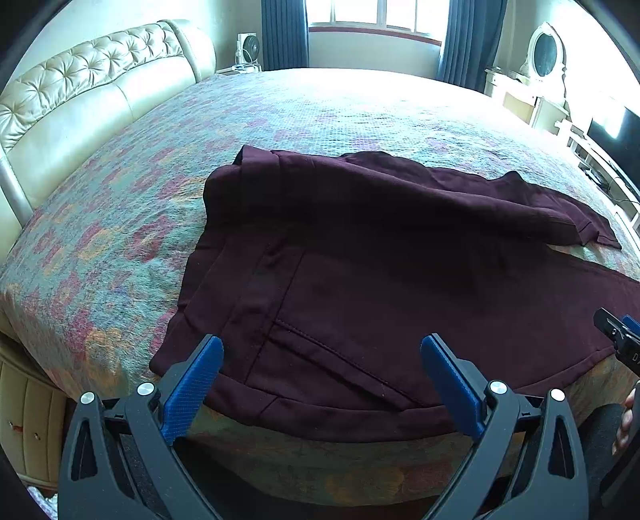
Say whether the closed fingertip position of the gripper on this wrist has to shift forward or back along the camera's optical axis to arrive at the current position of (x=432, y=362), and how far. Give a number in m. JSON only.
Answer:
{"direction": "back", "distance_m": 0.035}

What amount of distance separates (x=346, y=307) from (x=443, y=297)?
0.331 ft

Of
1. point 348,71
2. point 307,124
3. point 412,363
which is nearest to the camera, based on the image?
point 412,363

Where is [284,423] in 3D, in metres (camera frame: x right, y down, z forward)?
(-0.029, 0.119, 0.156)

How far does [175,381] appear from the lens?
0.225 feet

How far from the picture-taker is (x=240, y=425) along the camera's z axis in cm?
15.7

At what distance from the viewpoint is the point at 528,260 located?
0.813 ft

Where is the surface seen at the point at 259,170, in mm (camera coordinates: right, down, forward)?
(-70, -107, 251)

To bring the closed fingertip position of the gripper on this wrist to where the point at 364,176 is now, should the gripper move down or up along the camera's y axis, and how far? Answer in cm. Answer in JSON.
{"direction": "up", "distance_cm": 13.2}

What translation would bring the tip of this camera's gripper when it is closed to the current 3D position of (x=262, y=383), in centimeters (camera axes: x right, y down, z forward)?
(-4.8, 5.9, 4.6)

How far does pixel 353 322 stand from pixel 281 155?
0.200 metres

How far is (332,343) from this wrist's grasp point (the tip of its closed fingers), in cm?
7.8

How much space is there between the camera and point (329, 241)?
10.44 inches

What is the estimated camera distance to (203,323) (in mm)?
203

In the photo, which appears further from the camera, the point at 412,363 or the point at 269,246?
the point at 269,246

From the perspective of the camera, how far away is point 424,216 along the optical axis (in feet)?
0.856

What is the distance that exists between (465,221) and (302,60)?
9.943 feet

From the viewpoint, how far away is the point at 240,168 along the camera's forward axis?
251 mm

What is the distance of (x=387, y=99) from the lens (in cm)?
67.6

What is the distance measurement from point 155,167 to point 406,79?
1.298m

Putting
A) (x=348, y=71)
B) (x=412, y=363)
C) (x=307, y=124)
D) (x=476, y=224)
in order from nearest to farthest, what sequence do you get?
(x=412, y=363)
(x=476, y=224)
(x=307, y=124)
(x=348, y=71)

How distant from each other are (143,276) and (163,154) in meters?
0.384

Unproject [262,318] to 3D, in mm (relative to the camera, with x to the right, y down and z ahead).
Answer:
(-53, 46, 210)

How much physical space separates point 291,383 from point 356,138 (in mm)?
465

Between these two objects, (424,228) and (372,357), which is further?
(424,228)

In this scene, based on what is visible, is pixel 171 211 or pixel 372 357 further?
pixel 171 211

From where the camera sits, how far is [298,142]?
43.4 centimetres
